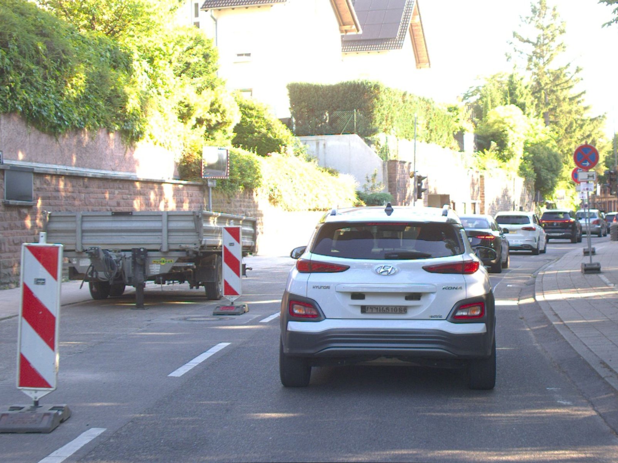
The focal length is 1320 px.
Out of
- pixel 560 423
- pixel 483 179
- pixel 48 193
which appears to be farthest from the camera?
pixel 483 179

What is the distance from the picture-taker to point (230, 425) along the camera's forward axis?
9.57 meters

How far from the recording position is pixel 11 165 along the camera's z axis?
2502 centimetres

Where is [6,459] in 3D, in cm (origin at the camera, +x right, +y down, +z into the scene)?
(-187, 140, 818)

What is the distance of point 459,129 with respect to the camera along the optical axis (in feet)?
246

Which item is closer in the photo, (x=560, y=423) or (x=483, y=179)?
(x=560, y=423)

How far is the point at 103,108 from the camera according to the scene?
3188 cm

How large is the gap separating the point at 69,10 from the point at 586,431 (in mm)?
28231

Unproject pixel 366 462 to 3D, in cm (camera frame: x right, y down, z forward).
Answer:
(35, 139, 803)

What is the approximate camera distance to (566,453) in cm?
839

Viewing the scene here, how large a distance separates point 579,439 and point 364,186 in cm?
4796

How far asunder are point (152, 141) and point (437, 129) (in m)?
36.1

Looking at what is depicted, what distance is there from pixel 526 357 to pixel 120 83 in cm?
2099

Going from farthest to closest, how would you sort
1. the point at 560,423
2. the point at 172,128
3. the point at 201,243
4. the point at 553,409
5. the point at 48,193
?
the point at 172,128 > the point at 48,193 > the point at 201,243 > the point at 553,409 > the point at 560,423

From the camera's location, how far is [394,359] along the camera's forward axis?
10235 millimetres

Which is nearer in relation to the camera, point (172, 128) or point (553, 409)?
point (553, 409)

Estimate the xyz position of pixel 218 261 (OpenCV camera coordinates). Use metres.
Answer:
(-1.52, 0.50, 22.21)

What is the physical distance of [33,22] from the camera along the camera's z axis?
27.4 m

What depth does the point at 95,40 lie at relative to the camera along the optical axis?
109 ft

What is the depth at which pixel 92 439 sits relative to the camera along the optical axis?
29.7 feet

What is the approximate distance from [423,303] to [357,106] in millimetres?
52510

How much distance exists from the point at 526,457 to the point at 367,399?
2.69m
